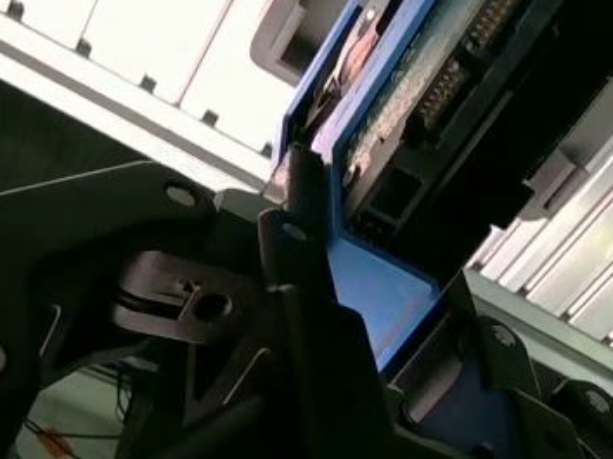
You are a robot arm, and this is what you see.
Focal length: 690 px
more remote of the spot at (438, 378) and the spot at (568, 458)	The spot at (438, 378)
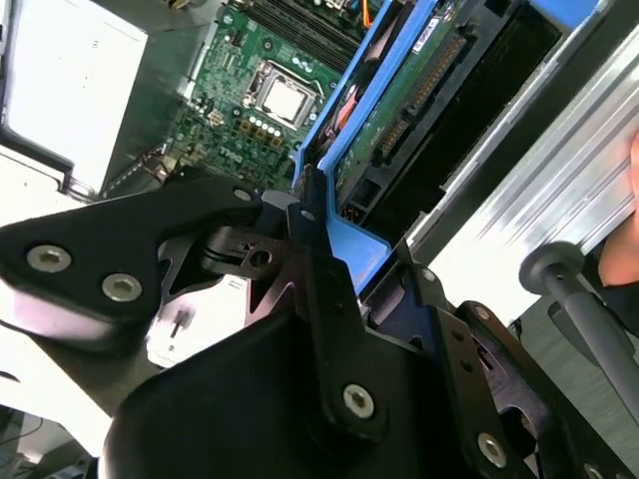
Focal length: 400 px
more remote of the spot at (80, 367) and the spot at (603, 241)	The spot at (603, 241)
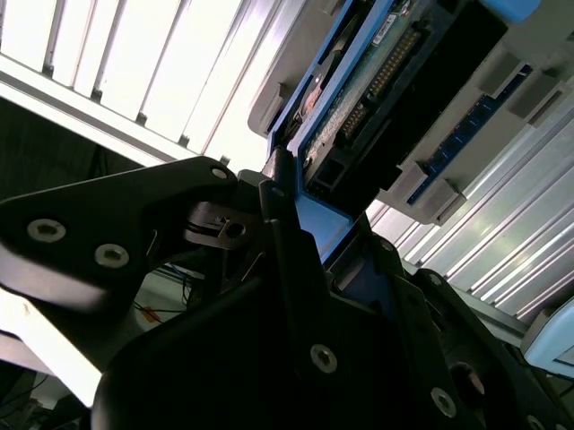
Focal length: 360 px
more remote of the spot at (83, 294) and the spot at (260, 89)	The spot at (260, 89)
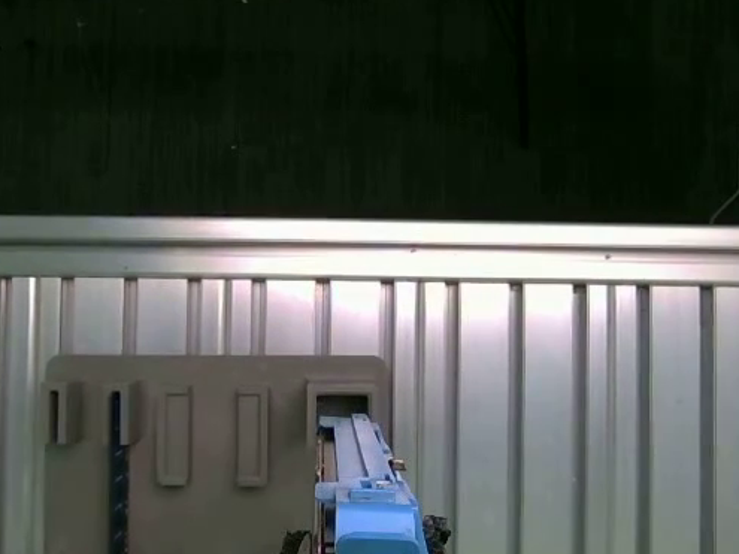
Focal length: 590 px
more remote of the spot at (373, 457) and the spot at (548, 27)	The spot at (548, 27)
